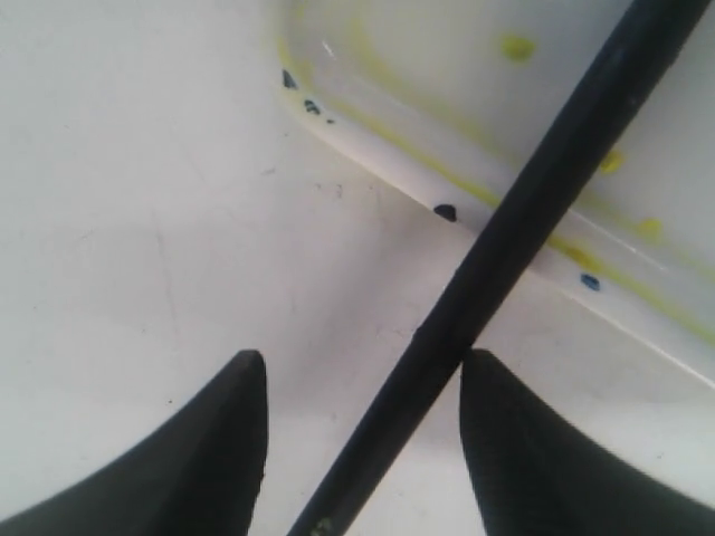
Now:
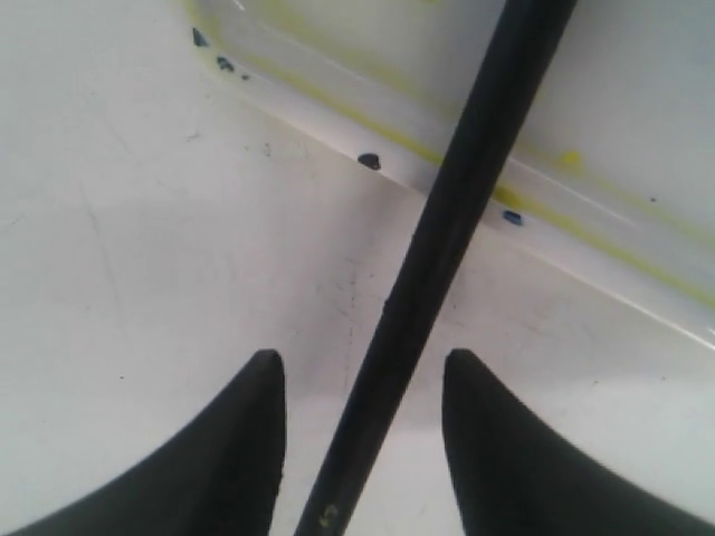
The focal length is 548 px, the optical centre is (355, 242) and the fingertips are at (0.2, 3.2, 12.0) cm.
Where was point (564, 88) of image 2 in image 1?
[649, 156]
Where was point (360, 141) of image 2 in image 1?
[438, 192]
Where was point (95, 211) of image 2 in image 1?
[163, 231]
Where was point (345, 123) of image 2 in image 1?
[424, 173]
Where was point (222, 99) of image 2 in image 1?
[301, 139]
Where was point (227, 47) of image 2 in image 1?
[315, 91]
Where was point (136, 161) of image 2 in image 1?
[209, 189]
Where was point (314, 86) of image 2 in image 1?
[396, 135]
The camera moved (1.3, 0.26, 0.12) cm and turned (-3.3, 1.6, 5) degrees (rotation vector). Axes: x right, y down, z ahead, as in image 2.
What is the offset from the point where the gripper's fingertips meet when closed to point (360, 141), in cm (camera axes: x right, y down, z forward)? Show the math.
Same point in image 1: (438, 192)
Lens distortion: small
With the camera's turn undone = (438, 192) rotated by (3.3, -1.6, -5) degrees = (417, 154)
Shift in x = 417 - 360 = 57 px
Pixels from centre = 417 - 355 = 62 px
Depth = (focal length * move right - pixels from centre * move ahead) / shift = (548 * 1.3 - 62 * 0.12) / 57 = (712.4 - 7.44) / 57 = 704.96 / 57 = 12.4 cm
Right of the camera = (x - centre x) * depth / focal length = (360 - 355) * 12.4 / 548 = 0.1 cm
Down from the camera = (y - centre y) * depth / focal length = (141 - 242) * 12.4 / 548 = -2.3 cm
Offset = (right, down, depth) - fingertips = (0.1, -2.3, 12.4) - (0.2, 3.2, 12.0) = (-0.1, -5.5, 0.4) cm
Between the fingers? no
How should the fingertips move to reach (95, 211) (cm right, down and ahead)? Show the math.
Same point in image 1: (163, 231)
Lens distortion: small
With the camera's turn undone = (163, 231) rotated by (3.3, -1.6, -5) degrees = (144, 217)
Shift in x = 144 - 95 = 49 px
Pixels from centre = 144 - 355 = -211 px
Depth = (focal length * move right - pixels from centre * move ahead) / shift = (548 * 1.3 - (-211) * 0.12) / 49 = (712.4 - (-25.32)) / 49 = 737.72 / 49 = 15.1 cm
Right of the camera = (x - centre x) * depth / focal length = (95 - 355) * 15.1 / 548 = -7.2 cm
Down from the camera = (y - centre y) * depth / focal length = (211 - 242) * 15.1 / 548 = -0.9 cm
Offset = (right, down, depth) - fingertips = (-7.2, -0.9, 15.1) - (0.2, 3.2, 12.0) = (-7.4, -4.1, 3.1) cm
Between the fingers? no
